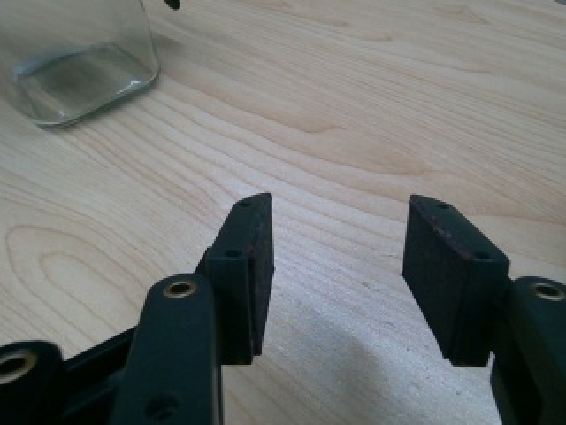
Of the jar at column 68, row 61 and pixel column 114, row 206, which sits deeper in the scene?
[1] pixel column 114, row 206
[2] the jar at column 68, row 61

[2]

Find the distance between pixel column 441, row 209 and the camera.
[1] 41.6cm
[2] 19.6cm
[3] 9.2cm

[3]

please estimate depth for pixel column 543, row 98
[1] 41.4cm
[2] 20.6cm

[2]

Depth of pixel column 453, row 378 from the viewer?
[1] 31.7cm
[2] 19.4cm
[3] 11.9cm

[3]

Say which is more distant from the camera: pixel column 244, row 307 or pixel column 407, row 62.
[1] pixel column 244, row 307
[2] pixel column 407, row 62

[2]

Work out how far pixel column 496, row 275 is from the camera's viewpoint.
[1] 7.0cm
[2] 3.8cm

[1]

Please give distance of pixel column 496, row 275 from the jar at column 68, row 61.
[1] 51.2cm
[2] 25.3cm

[2]

What's the spatial distance between pixel column 114, row 206 and pixel column 441, row 209?
[1] 13.1cm
[2] 20.4cm

[1]

